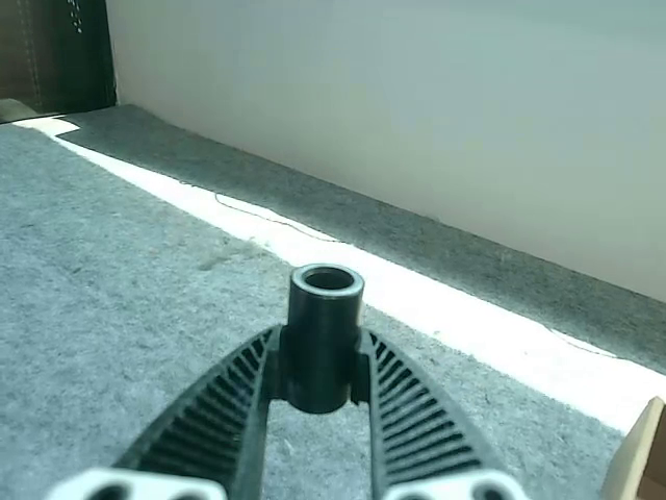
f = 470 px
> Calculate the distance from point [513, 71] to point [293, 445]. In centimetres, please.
35.5 cm
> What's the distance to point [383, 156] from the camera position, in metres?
0.515 m
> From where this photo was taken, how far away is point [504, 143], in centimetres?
44.2 cm
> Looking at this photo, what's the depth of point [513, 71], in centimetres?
41.5 cm
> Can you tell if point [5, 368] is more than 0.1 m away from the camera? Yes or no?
yes
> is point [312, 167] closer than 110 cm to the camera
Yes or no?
yes
